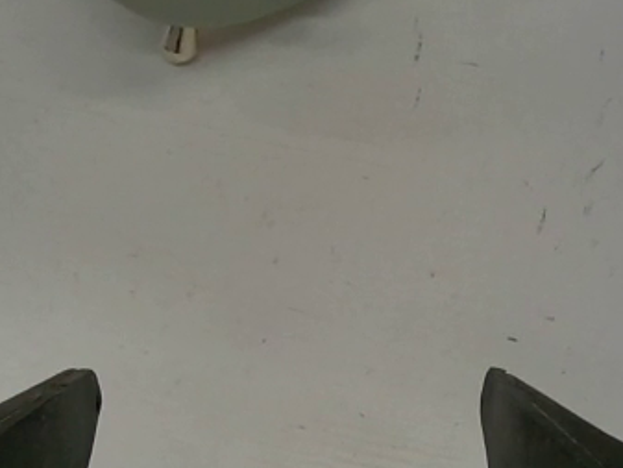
How far are point column 522, row 21 and point column 348, row 60 from each other?
[A] 70 mm
[B] 106 mm
[B] 106 mm
Which is the more distant of point column 158, row 424 and point column 522, row 21?
[A] point column 158, row 424
[B] point column 522, row 21
[B] point column 522, row 21
Which of these two is further from the camera: point column 429, row 222, point column 348, row 60?
[A] point column 429, row 222
[B] point column 348, row 60
[B] point column 348, row 60
depth of point column 339, row 346
[A] 516 mm
[B] 244 mm
[C] 750 mm
[D] 355 mm
[D] 355 mm
What depth does the camera see point column 335, row 287 at?
[A] 371 mm
[B] 804 mm
[C] 1741 mm
[A] 371 mm
Point column 100, row 370 is how far from the camera?
[A] 363 mm
[B] 594 mm
[A] 363 mm
